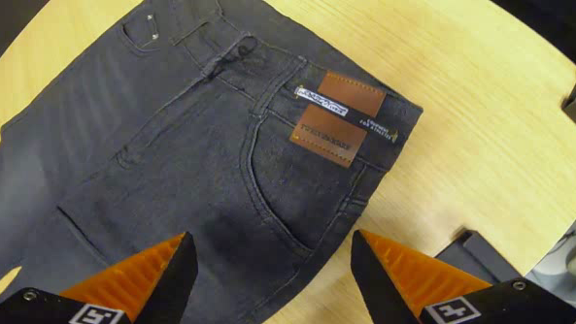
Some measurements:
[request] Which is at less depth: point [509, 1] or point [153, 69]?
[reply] point [153, 69]
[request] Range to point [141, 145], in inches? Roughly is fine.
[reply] 9 inches
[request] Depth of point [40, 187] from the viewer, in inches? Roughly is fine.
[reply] 10 inches
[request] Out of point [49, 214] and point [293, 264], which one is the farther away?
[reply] point [49, 214]
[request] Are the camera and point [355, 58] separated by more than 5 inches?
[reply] yes
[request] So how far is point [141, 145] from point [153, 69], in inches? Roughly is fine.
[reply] 3 inches
